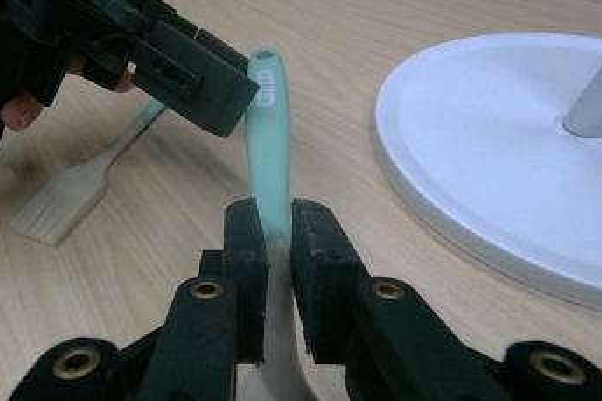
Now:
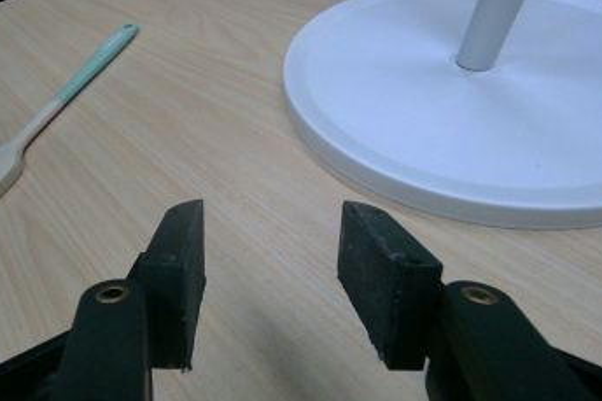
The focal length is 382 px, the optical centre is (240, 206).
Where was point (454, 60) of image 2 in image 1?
[560, 122]
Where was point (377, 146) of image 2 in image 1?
[481, 209]
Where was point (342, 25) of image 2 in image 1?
[433, 72]
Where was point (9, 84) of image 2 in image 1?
[90, 99]
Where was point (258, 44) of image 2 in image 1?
[341, 82]
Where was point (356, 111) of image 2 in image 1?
[455, 167]
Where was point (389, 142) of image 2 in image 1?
[494, 207]
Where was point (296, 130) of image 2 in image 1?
[387, 179]
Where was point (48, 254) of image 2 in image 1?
[135, 284]
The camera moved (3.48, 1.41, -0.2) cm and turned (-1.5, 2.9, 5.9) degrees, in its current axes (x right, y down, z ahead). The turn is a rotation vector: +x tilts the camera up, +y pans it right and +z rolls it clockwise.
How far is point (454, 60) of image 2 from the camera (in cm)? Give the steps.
Match in image 1: (560, 122)
Lens distortion: small
Corrected for the turn = (560, 122) rotated by (1.5, -2.9, -5.9) degrees = (520, 84)
Shift in x = 520 - 454 = 66 px
Pixels from centre = 520 - 240 = 280 px
Depth = (focal length * move right - pixels from centre * move ahead) / shift = (382 * 3.48 - 280 * (-0.2)) / 66 = (1329.36 - (-56)) / 66 = 1385.36 / 66 = 21.0 cm
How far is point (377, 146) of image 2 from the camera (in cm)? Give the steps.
Match in image 1: (481, 209)
Lens distortion: small
Corrected for the turn = (481, 209) rotated by (1.5, -2.9, -5.9) degrees = (454, 176)
Shift in x = 454 - 377 = 77 px
Pixels from centre = 454 - 240 = 214 px
Depth = (focal length * move right - pixels from centre * move ahead) / shift = (382 * 3.48 - 214 * (-0.2)) / 77 = (1329.36 - (-42.8)) / 77 = 1372.16 / 77 = 17.8 cm
